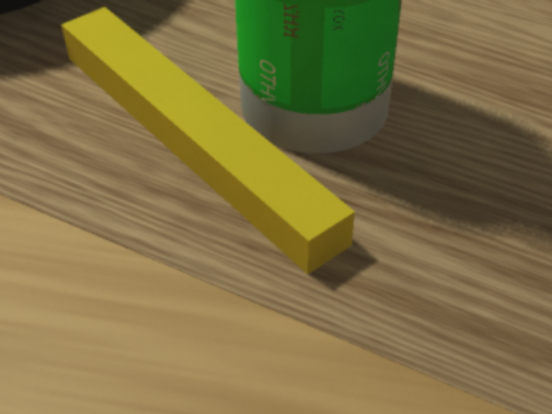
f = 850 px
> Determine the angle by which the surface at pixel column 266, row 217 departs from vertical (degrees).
~0 deg
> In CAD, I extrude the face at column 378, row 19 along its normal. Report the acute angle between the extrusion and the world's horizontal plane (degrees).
~0 deg
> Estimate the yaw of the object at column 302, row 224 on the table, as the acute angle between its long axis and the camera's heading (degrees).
~39 deg
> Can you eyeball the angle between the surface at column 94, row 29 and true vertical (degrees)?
~90 deg
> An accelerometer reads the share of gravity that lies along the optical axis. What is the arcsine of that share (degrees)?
~46 deg
